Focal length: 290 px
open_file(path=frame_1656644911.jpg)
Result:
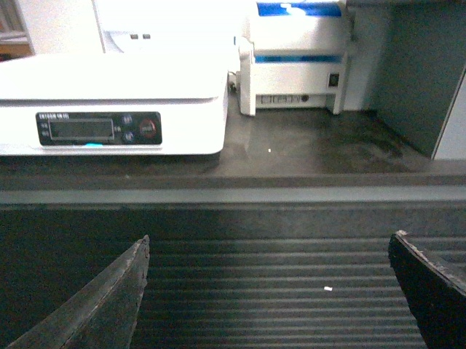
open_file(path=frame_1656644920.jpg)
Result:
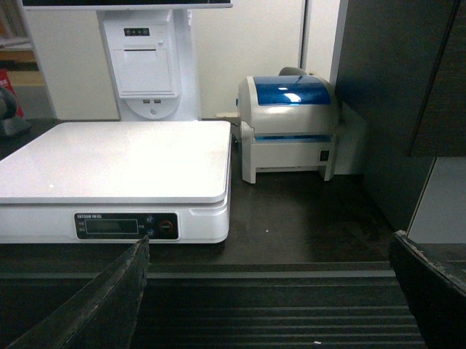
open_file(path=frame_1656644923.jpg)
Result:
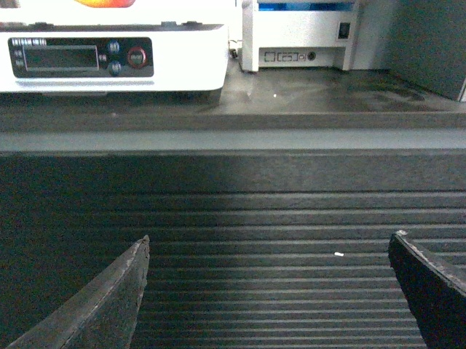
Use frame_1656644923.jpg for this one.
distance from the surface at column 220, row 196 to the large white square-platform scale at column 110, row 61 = 17.1 centimeters
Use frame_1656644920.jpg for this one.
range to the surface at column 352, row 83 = 43.8 centimeters
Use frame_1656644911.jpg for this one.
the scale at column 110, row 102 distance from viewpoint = 30.2 centimeters
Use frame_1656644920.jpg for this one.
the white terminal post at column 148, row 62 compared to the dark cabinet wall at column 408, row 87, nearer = the dark cabinet wall
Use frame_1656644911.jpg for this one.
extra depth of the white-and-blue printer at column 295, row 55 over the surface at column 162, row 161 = 9.9 centimeters
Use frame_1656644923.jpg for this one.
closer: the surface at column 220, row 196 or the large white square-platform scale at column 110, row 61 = the large white square-platform scale at column 110, row 61
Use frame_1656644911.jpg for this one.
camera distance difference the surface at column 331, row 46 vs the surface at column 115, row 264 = 35.4 centimeters
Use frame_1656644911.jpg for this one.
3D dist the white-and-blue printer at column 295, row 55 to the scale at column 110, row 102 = 28.5 centimeters
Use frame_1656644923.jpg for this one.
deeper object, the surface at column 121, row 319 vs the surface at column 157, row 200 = the surface at column 157, row 200
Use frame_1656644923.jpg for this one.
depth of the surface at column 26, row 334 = 6.4 centimeters
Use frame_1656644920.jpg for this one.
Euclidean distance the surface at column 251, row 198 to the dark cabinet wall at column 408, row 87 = 30.2 centimeters
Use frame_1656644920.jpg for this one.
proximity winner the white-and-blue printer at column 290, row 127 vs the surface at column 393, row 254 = the surface at column 393, row 254
